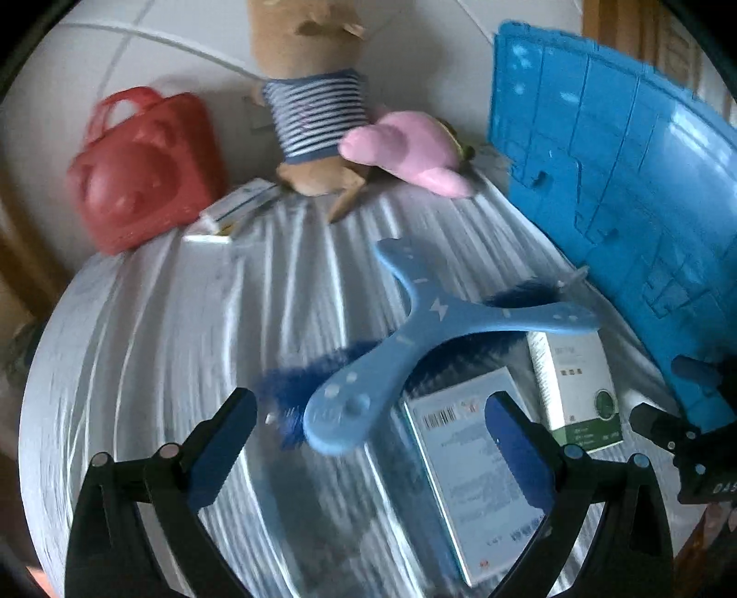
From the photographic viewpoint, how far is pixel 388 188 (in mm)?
440

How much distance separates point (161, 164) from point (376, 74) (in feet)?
1.40

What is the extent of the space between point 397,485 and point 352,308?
18.1cm

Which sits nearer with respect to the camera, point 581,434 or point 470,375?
point 581,434

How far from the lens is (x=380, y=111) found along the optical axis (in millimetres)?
416

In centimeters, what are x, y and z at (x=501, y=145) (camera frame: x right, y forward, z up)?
(18.8, 31.5, 23.0)

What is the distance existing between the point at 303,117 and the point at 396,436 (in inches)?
16.02

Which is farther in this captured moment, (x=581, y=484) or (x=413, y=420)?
(x=413, y=420)

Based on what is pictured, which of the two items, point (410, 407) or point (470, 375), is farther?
point (470, 375)

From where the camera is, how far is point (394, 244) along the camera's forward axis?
0.34m

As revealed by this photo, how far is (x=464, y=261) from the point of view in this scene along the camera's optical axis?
0.34m

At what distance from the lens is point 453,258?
338 mm

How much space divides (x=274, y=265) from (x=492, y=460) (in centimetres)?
32.1

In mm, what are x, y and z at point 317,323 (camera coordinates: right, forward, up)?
(-52, 291, -14)

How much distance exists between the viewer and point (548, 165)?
257 millimetres

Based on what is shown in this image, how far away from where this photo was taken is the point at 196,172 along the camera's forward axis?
34.5 centimetres

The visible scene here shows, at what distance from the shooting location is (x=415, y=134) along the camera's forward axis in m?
0.36

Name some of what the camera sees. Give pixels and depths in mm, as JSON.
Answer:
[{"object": "boomerang", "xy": [433, 331], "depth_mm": 216}, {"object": "striped bench", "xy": [194, 331], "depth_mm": 291}]
